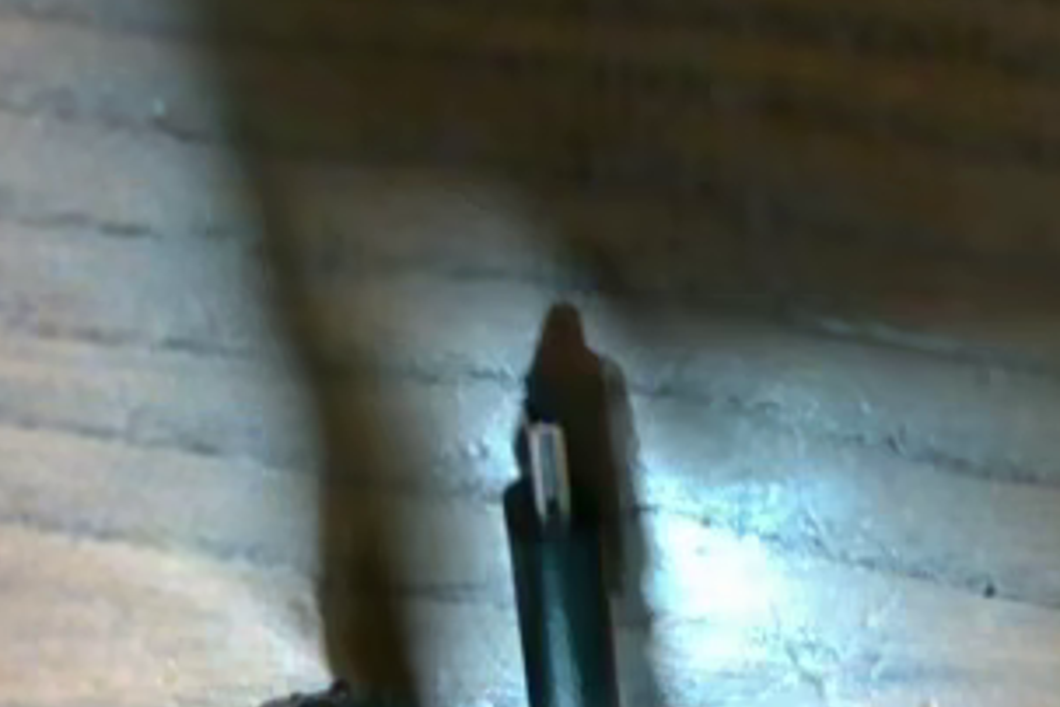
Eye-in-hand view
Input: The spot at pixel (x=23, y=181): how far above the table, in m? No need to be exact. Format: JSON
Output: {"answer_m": 0.00}
